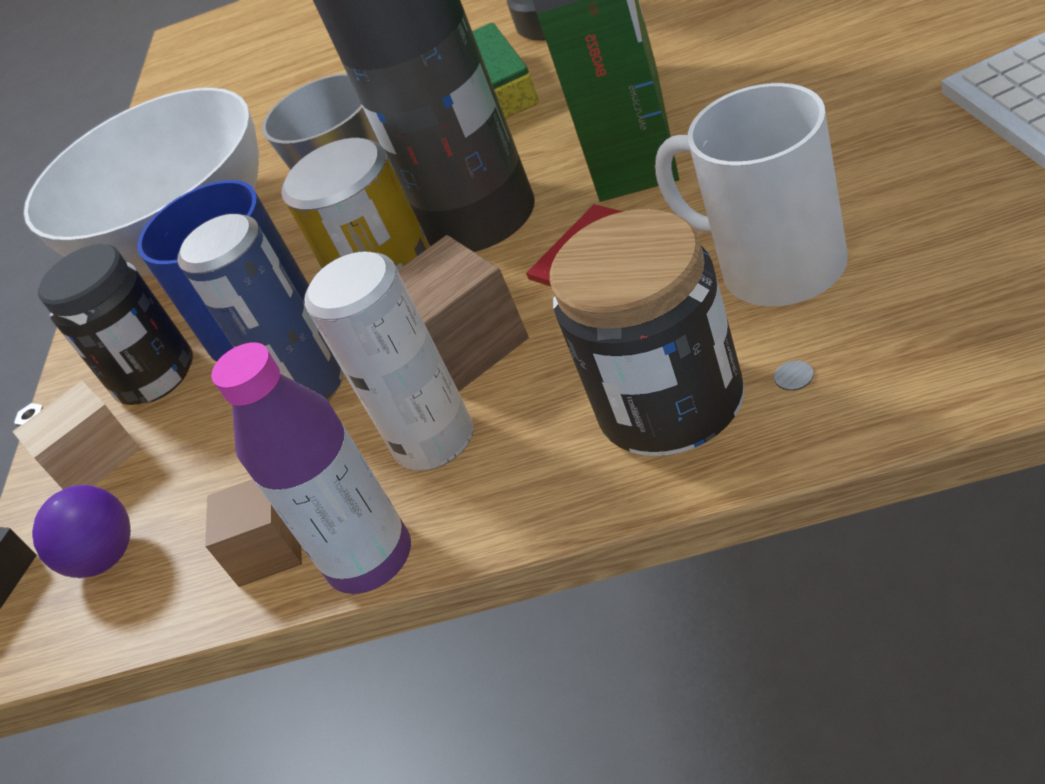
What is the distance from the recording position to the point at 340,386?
2.571ft

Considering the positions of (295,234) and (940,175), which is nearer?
(940,175)

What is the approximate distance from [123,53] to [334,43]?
2684mm

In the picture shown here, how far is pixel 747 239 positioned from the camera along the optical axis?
0.675 metres

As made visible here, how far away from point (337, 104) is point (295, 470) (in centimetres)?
42.3

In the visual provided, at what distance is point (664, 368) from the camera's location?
23.51 inches

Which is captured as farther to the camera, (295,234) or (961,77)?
(295,234)

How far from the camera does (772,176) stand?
639mm

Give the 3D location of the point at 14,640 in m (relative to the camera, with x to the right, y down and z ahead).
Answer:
(-0.310, 0.152, 0.711)

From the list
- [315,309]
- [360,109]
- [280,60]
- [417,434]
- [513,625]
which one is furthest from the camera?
[513,625]

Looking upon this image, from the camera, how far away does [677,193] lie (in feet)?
2.411

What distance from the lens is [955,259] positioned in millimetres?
686

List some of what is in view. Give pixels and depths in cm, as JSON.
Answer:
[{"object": "can", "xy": [353, 204], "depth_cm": 74.5}]

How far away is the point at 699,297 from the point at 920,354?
0.144 metres

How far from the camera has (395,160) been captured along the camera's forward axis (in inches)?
31.62

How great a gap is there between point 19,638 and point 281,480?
0.817 ft

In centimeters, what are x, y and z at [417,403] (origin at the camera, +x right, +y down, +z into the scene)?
(-5.9, 0.7, 66.0)

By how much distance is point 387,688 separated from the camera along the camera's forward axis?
1.432m
